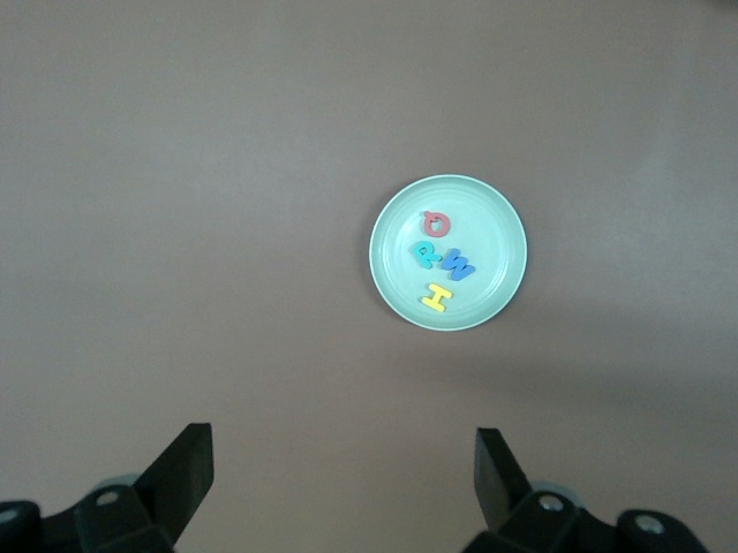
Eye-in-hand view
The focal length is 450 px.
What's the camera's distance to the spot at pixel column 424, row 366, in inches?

24.1 in

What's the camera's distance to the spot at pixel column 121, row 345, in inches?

24.9 in

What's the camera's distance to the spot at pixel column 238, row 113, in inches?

23.3 in

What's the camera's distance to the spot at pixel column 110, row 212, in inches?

24.2 in

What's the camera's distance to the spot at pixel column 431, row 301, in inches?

23.4 in

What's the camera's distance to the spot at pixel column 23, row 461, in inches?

26.0 in

